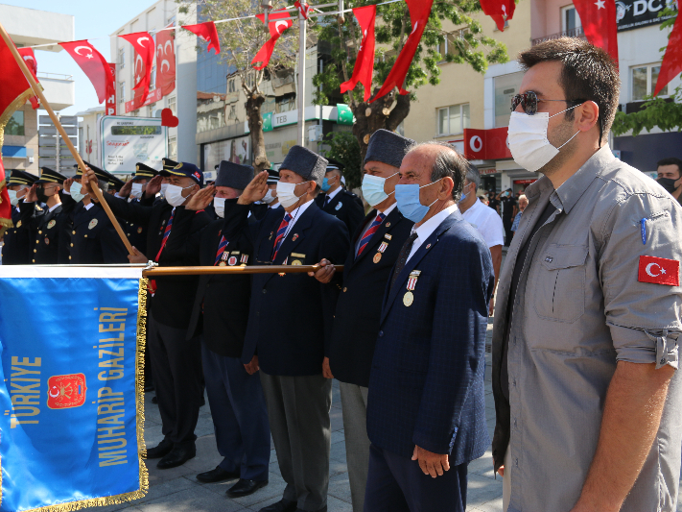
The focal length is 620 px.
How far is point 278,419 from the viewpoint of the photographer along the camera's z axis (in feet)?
13.1

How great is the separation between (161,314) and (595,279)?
3.90 m

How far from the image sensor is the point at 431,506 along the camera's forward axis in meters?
2.54

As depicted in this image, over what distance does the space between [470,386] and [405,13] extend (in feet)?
47.1

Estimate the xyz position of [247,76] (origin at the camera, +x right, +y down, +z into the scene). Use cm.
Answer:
(-427, -824, 2861)

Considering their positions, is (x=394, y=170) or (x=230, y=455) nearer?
(x=394, y=170)

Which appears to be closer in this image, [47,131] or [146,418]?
[146,418]

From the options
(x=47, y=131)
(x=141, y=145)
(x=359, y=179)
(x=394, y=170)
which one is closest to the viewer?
(x=394, y=170)

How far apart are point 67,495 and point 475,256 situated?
220cm

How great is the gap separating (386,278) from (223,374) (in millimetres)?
1801

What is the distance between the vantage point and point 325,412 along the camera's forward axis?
12.8 ft

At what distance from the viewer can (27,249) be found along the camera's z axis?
9698mm

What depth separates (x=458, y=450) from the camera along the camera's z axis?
2.47 m

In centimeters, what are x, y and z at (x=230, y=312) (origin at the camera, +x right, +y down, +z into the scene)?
(-77, 40, 436)

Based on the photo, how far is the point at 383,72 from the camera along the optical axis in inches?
637

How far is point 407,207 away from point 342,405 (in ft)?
4.14

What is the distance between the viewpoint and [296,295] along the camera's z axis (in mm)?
3841

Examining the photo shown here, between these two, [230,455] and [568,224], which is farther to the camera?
[230,455]

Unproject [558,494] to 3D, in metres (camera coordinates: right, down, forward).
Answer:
(0.59, 0.64, 1.67)

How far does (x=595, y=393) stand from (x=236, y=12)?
75.6ft

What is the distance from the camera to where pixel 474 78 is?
26.0 metres

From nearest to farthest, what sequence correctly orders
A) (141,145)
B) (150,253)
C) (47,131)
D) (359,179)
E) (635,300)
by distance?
(635,300) → (150,253) → (141,145) → (359,179) → (47,131)

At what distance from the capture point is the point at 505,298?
195 centimetres
